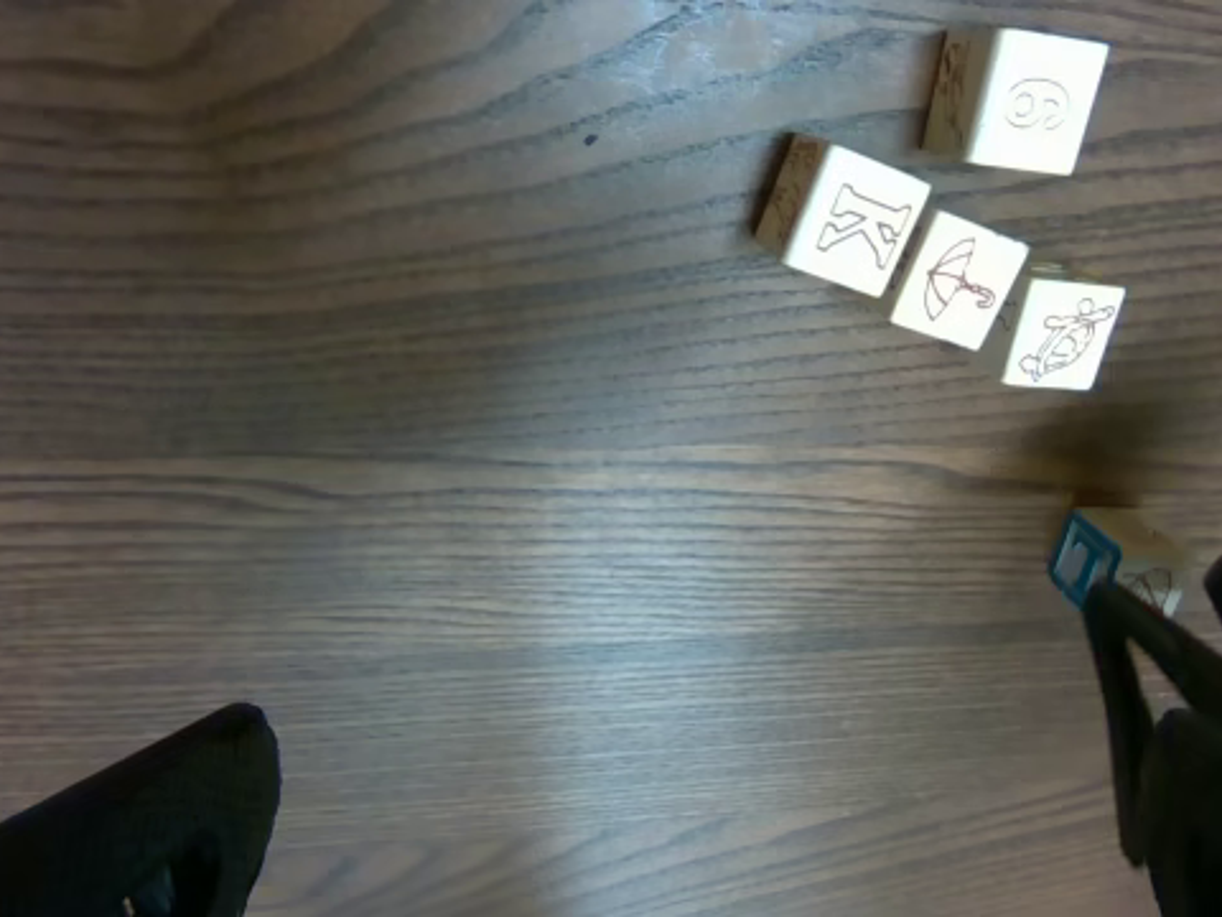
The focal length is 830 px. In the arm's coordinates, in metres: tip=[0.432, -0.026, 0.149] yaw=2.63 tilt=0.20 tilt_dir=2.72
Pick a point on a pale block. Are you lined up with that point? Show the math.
Pale block: at (838, 220)
Going straight down, the gripper lands at: (587, 349)
Offset right in the picture: about 0.059 m
Offset up in the picture: about 0.039 m
Picture right, in the arm's axes = (cos(yaw), sin(yaw)) = (cos(2.63), sin(2.63)) = (-0.872, 0.490)
Picture up, in the arm's axes = (-sin(yaw), cos(yaw)) = (-0.490, -0.872)
Move = offset right * picture right + offset up * picture up = 0.059 * (-0.872, 0.490) + 0.039 * (-0.490, -0.872) = (-0.071, -0.005) m
Goal = tip + move = (0.432, -0.026) + (-0.071, -0.005) = (0.361, -0.031) m
Length of the move = sqrt((-0.071)^2 + (-0.005)^2) = 0.071 m
Lined up (within 0.02 m)? 0.071 >= 0.02, so no
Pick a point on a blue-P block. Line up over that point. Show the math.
Blue-P block: at (1088, 551)
Going straight down, the gripper lands at: (587, 349)
Offset right in the picture: about 0.164 m
Offset up in the picture: about -0.074 m
Picture right, in the arm's axes = (cos(yaw), sin(yaw)) = (cos(2.63), sin(2.63)) = (-0.872, 0.490)
Picture up, in the arm's axes = (-sin(yaw), cos(yaw)) = (-0.490, -0.872)
Move = offset right * picture right + offset up * picture up = 0.164 * (-0.872, 0.490) + (-0.074) * (-0.490, -0.872) = (-0.107, 0.145) m
Goal = tip + move = (0.432, -0.026) + (-0.107, 0.145) = (0.325, 0.119) m
Length of the move = sqrt((-0.107)^2 + 0.145^2) = 0.180 m
Lined up to begin with (within 0.02 m)? 0.180 >= 0.02, so no
